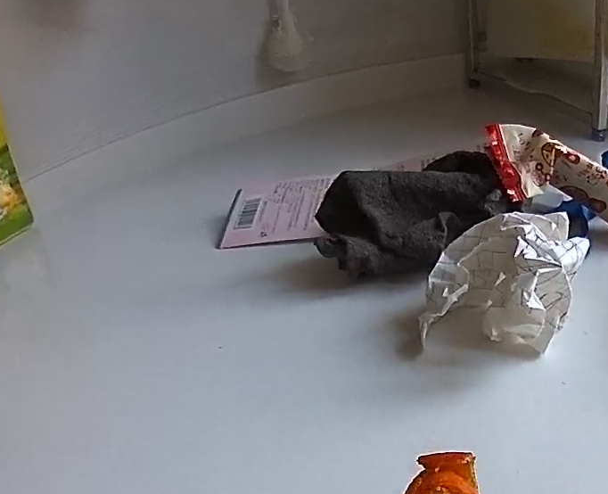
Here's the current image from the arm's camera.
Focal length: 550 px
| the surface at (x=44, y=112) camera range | 50.4 cm |
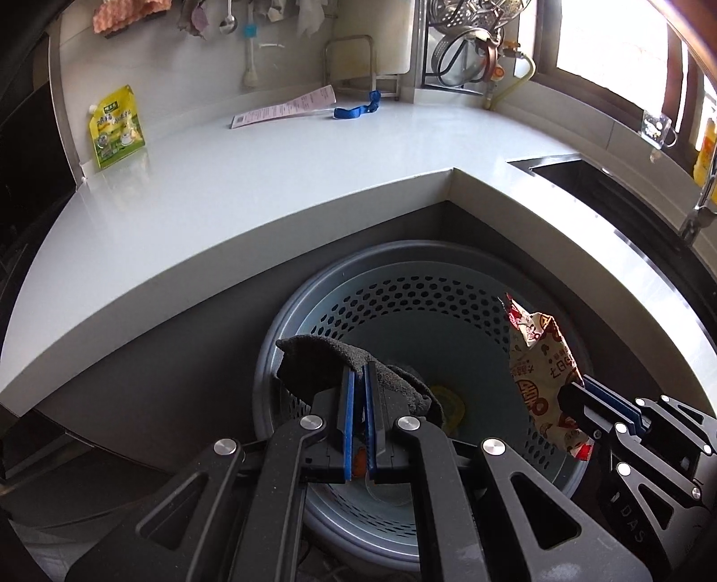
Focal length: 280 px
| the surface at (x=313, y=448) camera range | 7.1 cm |
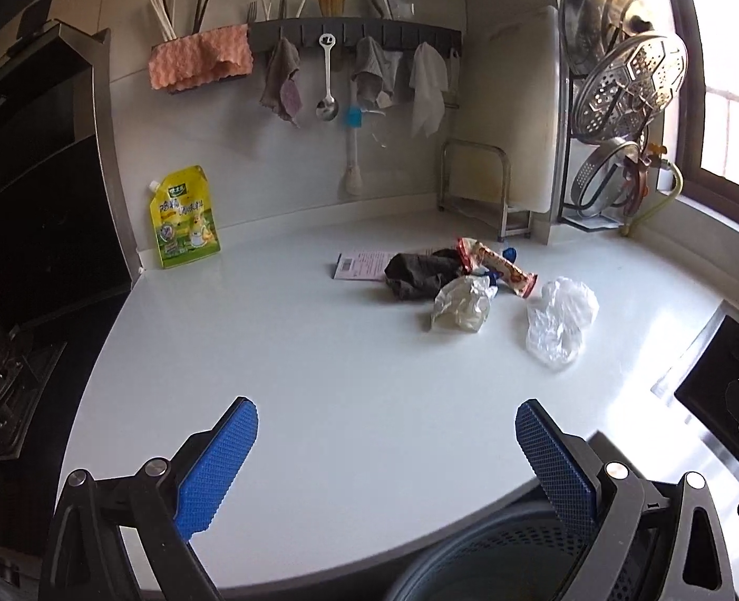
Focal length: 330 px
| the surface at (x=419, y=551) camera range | 15.3 cm |
